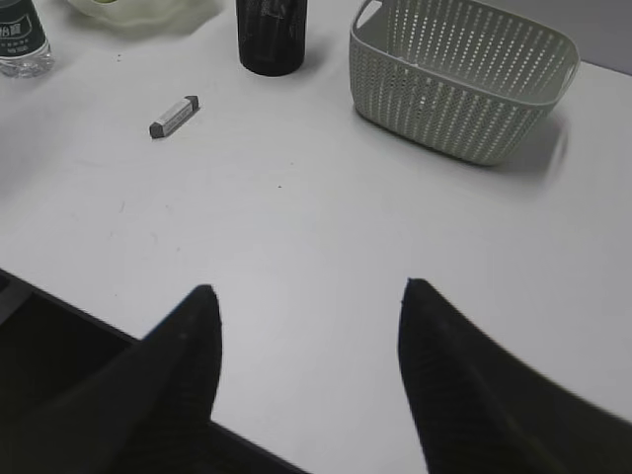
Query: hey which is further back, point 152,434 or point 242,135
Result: point 242,135
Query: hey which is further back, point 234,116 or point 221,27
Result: point 221,27
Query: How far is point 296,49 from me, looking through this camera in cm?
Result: approximately 55.4 centimetres
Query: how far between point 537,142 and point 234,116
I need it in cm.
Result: approximately 32.2 centimetres
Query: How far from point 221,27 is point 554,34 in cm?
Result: approximately 38.2 centimetres
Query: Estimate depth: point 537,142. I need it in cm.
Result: approximately 51.6 centimetres
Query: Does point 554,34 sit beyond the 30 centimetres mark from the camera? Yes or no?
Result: yes
